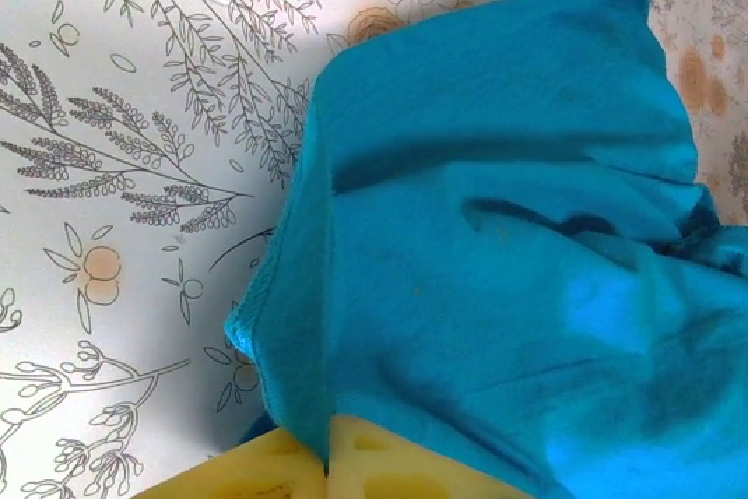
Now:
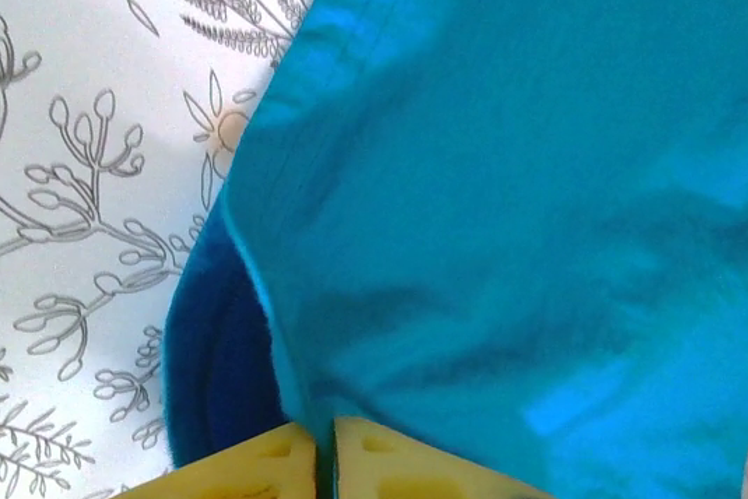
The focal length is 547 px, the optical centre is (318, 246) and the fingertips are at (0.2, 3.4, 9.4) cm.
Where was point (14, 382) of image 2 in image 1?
out of view
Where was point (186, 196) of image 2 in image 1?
[67, 329]
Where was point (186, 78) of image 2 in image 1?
[43, 237]
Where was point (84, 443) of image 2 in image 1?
out of view
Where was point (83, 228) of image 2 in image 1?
out of view
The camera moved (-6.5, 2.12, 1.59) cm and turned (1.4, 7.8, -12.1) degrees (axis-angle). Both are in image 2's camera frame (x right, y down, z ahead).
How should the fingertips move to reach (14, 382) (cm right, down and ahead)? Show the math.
In image 1: out of view, so can't triangulate
Depth ≈ 10.7 cm
Right of the camera = (x - centre x) * depth / focal length = (14 - 318) * 10.7 / 547 = -5.9 cm
Down from the camera = (y - centre y) * depth / focal length = (382 - 246) * 10.7 / 547 = 2.7 cm
Offset = (right, down, depth) - fingertips = (-5.9, 2.7, 10.7) - (0.2, 3.4, 9.4) = (-6.1, -0.7, 1.3) cm
Would the fingertips close on that exact spot? no
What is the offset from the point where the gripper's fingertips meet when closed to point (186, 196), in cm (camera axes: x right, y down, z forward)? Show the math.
In image 1: (67, 329)
Lens distortion: small
Corrected for the turn = (67, 329) rotated by (-1.4, -7.8, 12.1) degrees = (-45, 282)
Disparity in x = -45 - 186 = -231 px
Pixels from centre = -45 - 318 = -363 px
Depth = (focal length * move right - pixels from centre * move ahead) / disparity = (547 * (-6.5) - (-363) * 1.59) / (-231) = (-3555.5 - (-577.17)) / (-231) = -2978.33 / (-231) = 12.9 cm
Right of the camera = (x - centre x) * depth / focal length = (186 - 318) * 12.9 / 547 = -3.1 cm
Down from the camera = (y - centre y) * depth / focal length = (196 - 246) * 12.9 / 547 = -1.2 cm
Offset = (right, down, depth) - fingertips = (-3.1, -1.2, 12.9) - (0.2, 3.4, 9.4) = (-3.3, -4.6, 3.5) cm
Would the fingertips close on that exact spot? no
